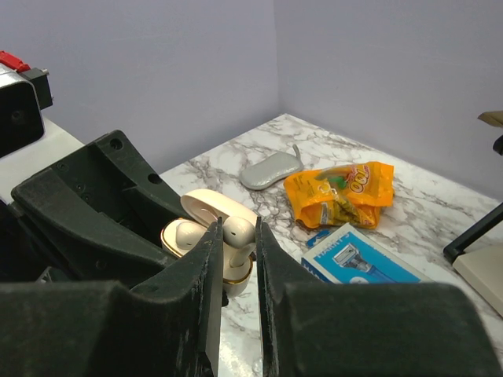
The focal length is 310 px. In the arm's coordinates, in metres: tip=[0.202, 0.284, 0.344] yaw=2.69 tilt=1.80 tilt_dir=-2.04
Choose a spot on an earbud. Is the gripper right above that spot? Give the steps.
Earbud: pixel (189, 231)
Where the gripper would land: (241, 231)
Error right in the picture ≈ -0.028 m
Error up in the picture ≈ 0.009 m
Picture right, in the arm's axes = (cos(yaw), sin(yaw)) = (cos(2.69), sin(2.69)) = (-0.900, 0.436)
Picture up, in the arm's axes = (-sin(yaw), cos(yaw)) = (-0.436, -0.900)
Move = error right × picture right + error up × picture up = -0.028 × (-0.900, 0.436) + 0.009 × (-0.436, -0.900) = (0.021, -0.020) m
New position = tip + move = (0.202, 0.284) + (0.021, -0.020) = (0.223, 0.264) m
Distance to move = √(0.021² + (-0.020)²) = 0.029 m
Lined up (within 0.02 m)? 0.029 ≥ 0.02, so no
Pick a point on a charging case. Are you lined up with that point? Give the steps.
Charging case: pixel (205, 204)
Where the gripper would land: (241, 231)
Error right in the picture ≈ -0.019 m
Error up in the picture ≈ 0.019 m
Picture right, in the arm's axes = (cos(yaw), sin(yaw)) = (cos(2.69), sin(2.69)) = (-0.900, 0.436)
Picture up, in the arm's axes = (-sin(yaw), cos(yaw)) = (-0.436, -0.900)
Move = error right × picture right + error up × picture up = -0.019 × (-0.900, 0.436) + 0.019 × (-0.436, -0.900) = (0.009, -0.025) m
New position = tip + move = (0.202, 0.284) + (0.009, -0.025) = (0.211, 0.259) m
Distance to move = √(0.009² + (-0.025)²) = 0.027 m
Lined up (within 0.02 m)? 0.027 ≥ 0.02, so no
